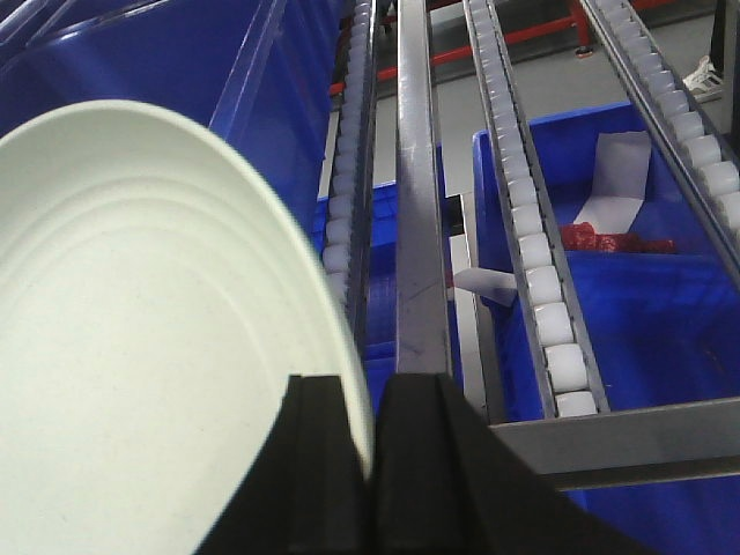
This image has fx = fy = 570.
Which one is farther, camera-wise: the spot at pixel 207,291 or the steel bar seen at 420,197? The more distant is the steel bar seen at 420,197.
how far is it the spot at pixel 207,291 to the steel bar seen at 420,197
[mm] I get 352 mm.
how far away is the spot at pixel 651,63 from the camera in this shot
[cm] Its depth is about 56.9 cm.
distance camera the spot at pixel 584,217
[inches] The depth is 44.8 in.
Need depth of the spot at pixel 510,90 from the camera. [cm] About 61.9 cm.
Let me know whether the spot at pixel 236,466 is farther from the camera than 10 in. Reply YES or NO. NO
